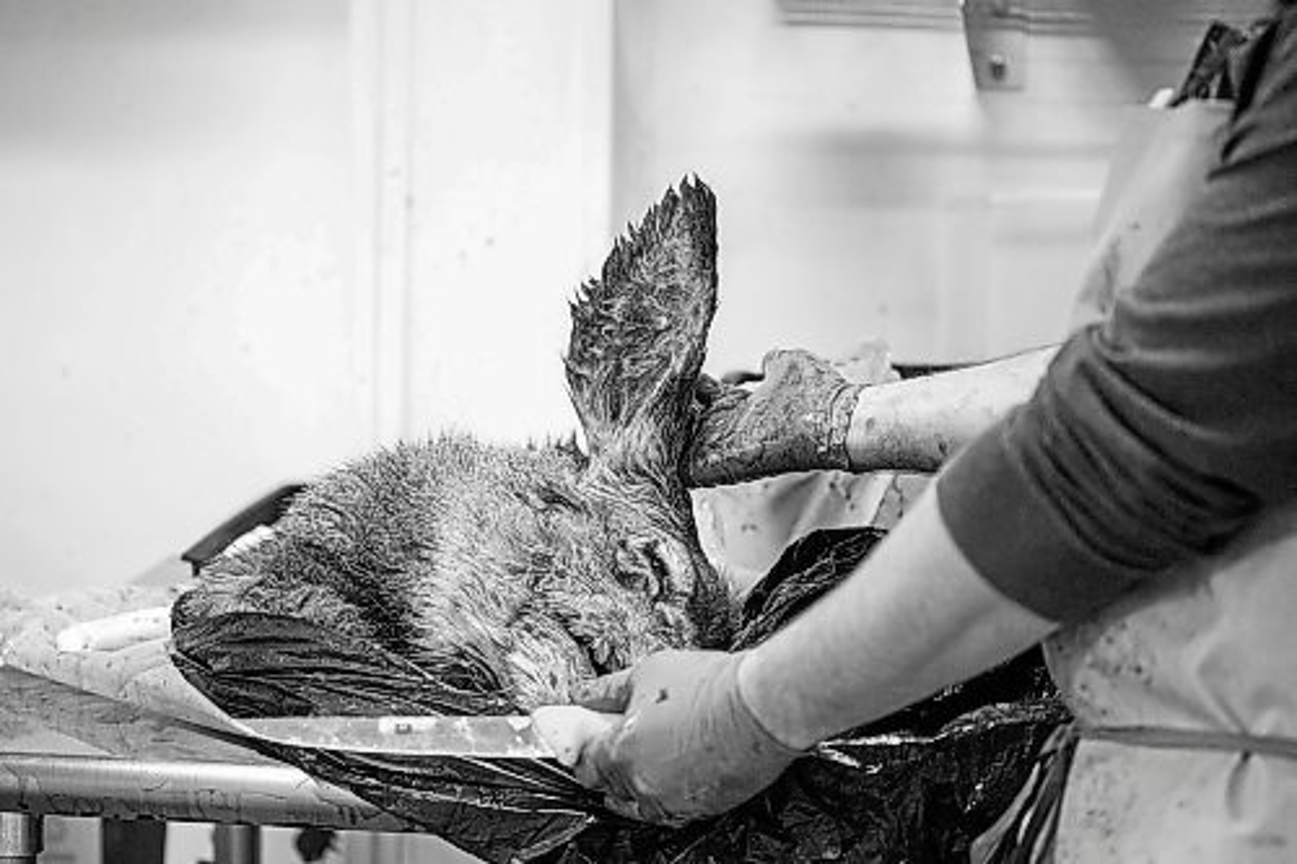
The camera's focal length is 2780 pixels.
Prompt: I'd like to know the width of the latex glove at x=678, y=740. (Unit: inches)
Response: Around 3.8 in

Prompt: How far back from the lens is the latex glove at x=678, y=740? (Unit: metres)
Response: Around 1.548 m

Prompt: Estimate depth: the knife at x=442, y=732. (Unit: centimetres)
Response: Around 167.1 cm

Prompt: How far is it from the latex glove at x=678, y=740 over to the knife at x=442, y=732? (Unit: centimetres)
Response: Around 18.7 cm

